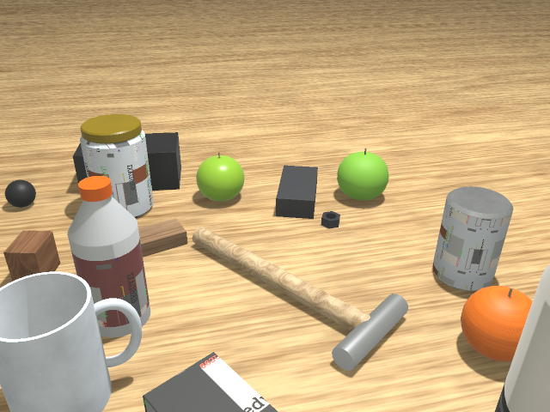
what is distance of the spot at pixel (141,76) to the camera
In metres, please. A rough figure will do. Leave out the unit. 1.43
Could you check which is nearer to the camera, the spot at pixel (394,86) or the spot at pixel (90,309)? spot at pixel (90,309)
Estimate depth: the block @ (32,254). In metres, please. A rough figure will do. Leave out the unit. 0.59
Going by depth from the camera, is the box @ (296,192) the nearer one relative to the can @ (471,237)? no
